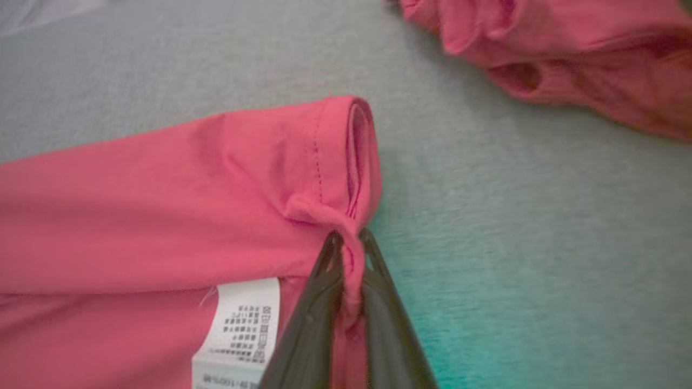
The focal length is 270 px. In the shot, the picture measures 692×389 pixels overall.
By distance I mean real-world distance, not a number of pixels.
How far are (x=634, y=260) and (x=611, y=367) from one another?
0.047 m

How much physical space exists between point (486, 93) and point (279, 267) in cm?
14.1

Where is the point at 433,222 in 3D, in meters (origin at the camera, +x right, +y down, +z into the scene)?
(0.039, 0.003, 0.118)

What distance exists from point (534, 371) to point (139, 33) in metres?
0.314

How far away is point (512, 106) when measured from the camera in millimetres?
139

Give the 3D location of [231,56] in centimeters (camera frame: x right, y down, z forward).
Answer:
(-7.3, -10.1, 16.7)

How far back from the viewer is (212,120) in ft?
0.428

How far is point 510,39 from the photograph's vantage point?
0.105 metres

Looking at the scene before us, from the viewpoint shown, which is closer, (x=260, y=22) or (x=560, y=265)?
(x=560, y=265)

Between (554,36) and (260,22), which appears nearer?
(554,36)

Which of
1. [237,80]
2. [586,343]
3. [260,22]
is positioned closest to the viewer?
[586,343]

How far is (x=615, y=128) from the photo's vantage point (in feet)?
0.434

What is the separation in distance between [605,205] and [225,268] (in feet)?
0.555

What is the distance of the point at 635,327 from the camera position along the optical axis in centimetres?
9.9

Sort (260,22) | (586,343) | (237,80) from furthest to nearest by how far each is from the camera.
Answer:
(260,22) > (237,80) > (586,343)

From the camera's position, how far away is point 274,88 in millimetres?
152

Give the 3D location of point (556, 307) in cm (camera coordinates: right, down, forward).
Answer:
(8.4, 3.7, 10.4)

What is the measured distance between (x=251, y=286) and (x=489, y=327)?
95 mm

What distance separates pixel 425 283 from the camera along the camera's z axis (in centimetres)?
10.9

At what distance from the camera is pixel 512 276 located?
0.109 metres

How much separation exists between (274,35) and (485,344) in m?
0.211

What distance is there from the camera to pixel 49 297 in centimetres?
10.8

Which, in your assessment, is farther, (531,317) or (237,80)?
(237,80)
